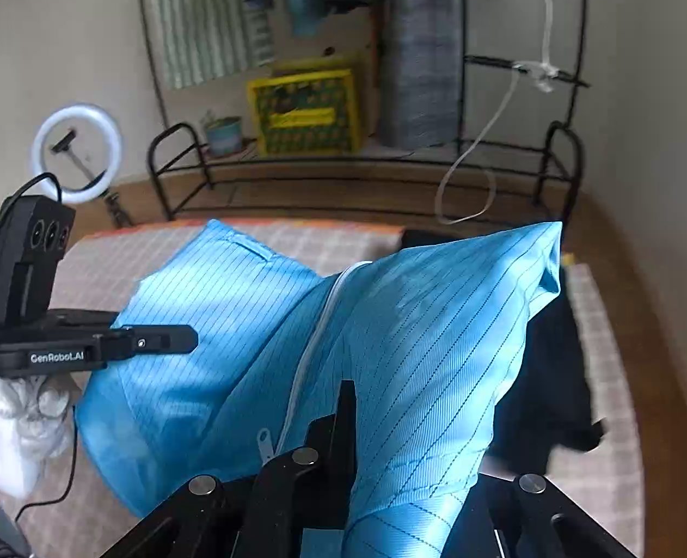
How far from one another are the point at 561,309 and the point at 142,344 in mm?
384

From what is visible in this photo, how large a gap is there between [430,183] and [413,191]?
10.7cm

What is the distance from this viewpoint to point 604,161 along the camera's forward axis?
3.374 feet

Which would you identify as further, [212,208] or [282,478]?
[212,208]

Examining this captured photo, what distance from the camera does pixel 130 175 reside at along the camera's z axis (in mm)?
1756

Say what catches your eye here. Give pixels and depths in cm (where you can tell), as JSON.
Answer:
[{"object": "yellow crate", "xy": [307, 111], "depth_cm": 86.8}, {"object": "blue garment", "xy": [427, 324]}, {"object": "dangling white cable", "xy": [486, 130]}, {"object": "dark garment", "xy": [552, 394], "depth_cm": 24.6}, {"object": "ring light", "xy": [76, 152]}, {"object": "black metal rack", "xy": [563, 160]}]

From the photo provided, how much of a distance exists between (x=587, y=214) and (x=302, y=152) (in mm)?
1115

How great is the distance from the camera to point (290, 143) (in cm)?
95.6

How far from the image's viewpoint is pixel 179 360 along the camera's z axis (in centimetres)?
17.7

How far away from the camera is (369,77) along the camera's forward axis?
813 millimetres

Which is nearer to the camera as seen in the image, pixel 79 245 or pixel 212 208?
pixel 79 245

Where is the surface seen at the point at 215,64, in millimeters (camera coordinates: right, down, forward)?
(-415, -690, 861)

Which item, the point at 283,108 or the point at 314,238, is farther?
the point at 283,108

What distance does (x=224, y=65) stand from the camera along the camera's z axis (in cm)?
86.1

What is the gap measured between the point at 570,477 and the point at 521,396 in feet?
0.321

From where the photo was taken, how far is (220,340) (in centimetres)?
18.7

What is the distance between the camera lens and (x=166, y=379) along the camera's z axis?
172mm

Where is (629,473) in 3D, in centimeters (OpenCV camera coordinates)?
(27.9, 18.5, 19.6)
